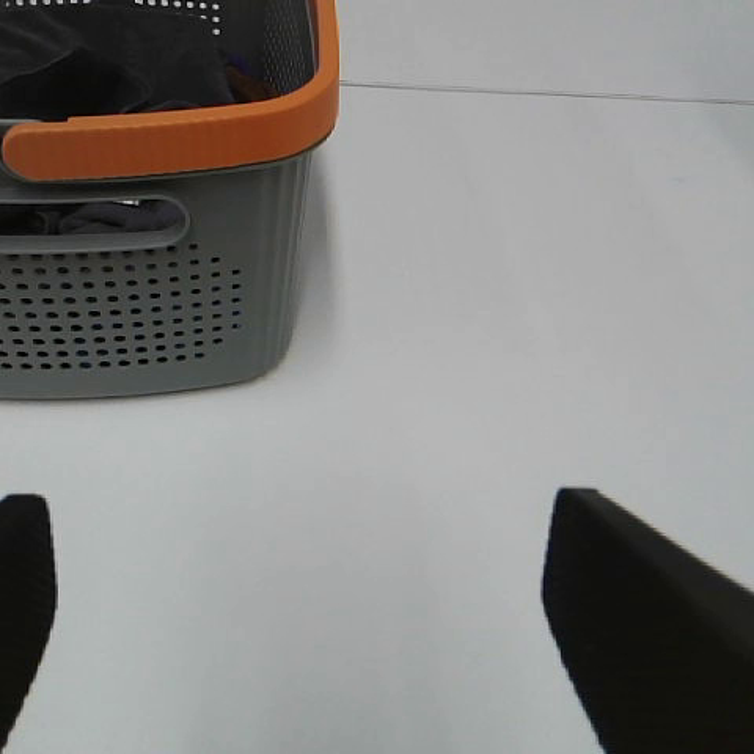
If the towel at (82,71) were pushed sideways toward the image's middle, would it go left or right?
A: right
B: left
A

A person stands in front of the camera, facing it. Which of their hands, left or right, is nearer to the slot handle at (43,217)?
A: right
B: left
A

